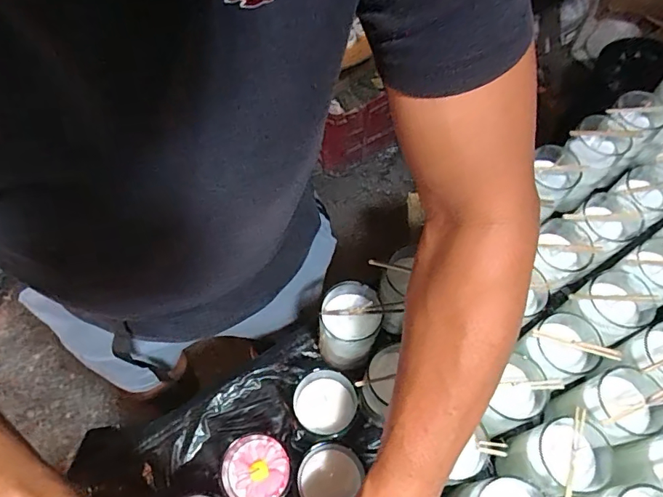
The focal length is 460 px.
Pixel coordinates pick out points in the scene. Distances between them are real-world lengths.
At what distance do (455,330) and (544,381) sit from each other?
195mm

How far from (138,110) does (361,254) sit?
1270 millimetres

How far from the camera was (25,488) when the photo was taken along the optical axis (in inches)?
11.52

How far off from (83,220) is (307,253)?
31.3cm

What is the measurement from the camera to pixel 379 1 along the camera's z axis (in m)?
0.24

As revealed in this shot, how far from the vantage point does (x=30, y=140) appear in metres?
0.24

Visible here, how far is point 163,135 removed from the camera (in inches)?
10.28

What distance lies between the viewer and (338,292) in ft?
1.62

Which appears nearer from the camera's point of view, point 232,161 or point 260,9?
point 260,9

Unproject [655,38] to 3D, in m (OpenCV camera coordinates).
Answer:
(0.954, -0.618, 1.408)

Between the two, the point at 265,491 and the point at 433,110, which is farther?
the point at 265,491

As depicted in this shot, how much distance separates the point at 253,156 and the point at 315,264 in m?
0.33

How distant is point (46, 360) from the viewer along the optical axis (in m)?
1.27

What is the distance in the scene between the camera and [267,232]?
0.39m

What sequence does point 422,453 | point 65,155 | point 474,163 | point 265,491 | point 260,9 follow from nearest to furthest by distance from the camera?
point 260,9 < point 65,155 < point 474,163 < point 422,453 < point 265,491

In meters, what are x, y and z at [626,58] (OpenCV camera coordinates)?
(0.895, -0.575, 1.447)

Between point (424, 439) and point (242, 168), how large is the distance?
0.739 feet

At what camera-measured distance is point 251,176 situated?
0.31 metres

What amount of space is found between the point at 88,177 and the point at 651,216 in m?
0.61

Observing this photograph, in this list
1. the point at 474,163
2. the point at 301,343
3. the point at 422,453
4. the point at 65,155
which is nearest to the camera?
the point at 65,155

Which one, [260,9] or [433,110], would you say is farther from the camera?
[433,110]

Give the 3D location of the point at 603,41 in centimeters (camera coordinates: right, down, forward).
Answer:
(87.2, -66.5, 153.2)

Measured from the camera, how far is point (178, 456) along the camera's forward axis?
1.716 ft
